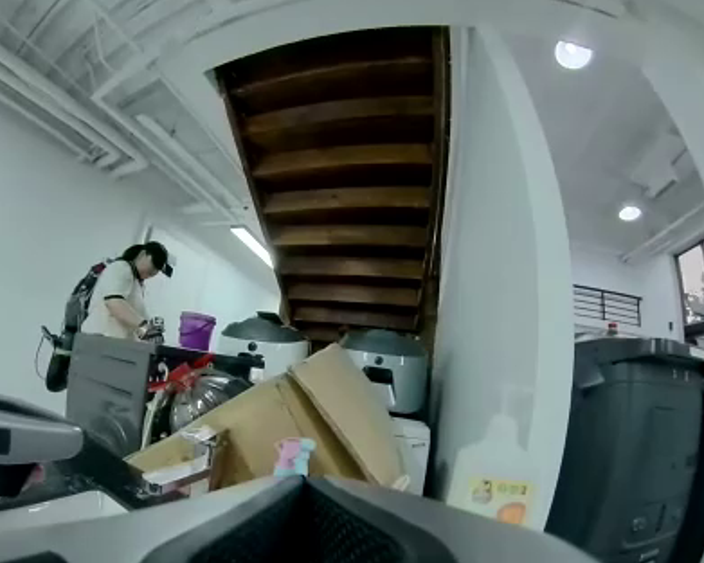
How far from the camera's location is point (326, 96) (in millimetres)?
1527

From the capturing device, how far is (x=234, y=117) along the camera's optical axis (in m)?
1.555

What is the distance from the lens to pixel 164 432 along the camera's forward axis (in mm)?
595

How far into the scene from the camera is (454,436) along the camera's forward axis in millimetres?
1126

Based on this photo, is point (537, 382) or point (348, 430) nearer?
point (348, 430)

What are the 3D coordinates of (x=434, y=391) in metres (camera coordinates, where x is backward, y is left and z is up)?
(-1.915, -0.643, -0.800)

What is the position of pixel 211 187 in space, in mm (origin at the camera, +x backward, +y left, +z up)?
(-2360, 1274, 926)

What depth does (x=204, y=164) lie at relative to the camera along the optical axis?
2090mm

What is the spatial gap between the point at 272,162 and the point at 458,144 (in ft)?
4.054

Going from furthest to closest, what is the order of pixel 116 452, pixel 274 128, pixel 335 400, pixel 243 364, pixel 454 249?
pixel 454 249 → pixel 274 128 → pixel 243 364 → pixel 116 452 → pixel 335 400

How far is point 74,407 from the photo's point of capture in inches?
24.19

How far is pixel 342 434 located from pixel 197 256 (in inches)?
127.58

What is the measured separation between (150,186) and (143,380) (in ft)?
8.351

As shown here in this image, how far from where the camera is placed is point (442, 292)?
7.678 feet

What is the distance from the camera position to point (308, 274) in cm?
223.7

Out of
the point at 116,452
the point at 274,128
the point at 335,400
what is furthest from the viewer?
the point at 274,128

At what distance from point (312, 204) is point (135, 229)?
5.779 ft

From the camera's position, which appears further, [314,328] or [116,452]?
[314,328]

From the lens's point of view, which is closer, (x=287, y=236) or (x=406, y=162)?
(x=406, y=162)

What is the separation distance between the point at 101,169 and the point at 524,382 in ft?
10.083

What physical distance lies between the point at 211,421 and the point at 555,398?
71.8cm

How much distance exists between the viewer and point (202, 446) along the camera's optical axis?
0.327 meters

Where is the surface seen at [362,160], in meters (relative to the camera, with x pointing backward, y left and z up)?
(-1.651, -0.074, 0.730)
